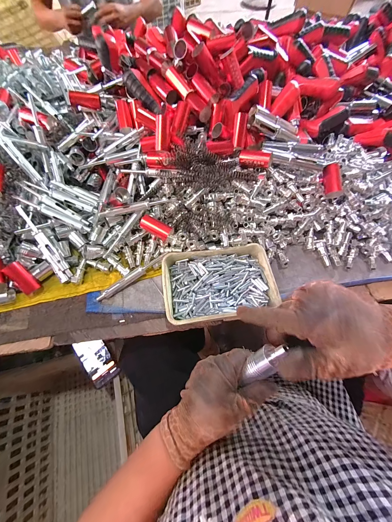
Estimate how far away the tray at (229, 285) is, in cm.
39.9
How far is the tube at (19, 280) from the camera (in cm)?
39.4
